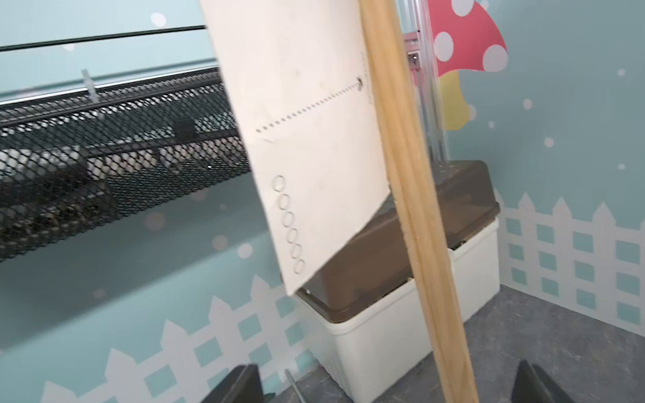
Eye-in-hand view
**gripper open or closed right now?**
Open

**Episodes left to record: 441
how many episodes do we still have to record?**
There are 441 episodes left to record.

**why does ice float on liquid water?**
Ice floats because it is less dense than liquid water.

**what is distance between the spot at column 619, row 2 and the wooden post near column 397, row 131
Roughly is fine.**
Just about 37cm.

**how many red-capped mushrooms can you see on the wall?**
Just one

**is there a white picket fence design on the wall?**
Yes, there is

